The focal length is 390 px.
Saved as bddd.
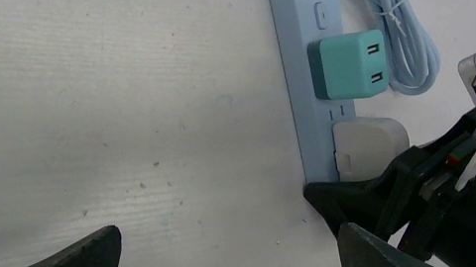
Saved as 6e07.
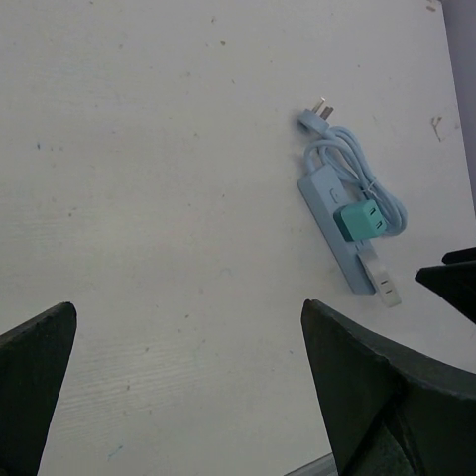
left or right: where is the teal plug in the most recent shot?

right

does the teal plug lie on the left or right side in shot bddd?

right

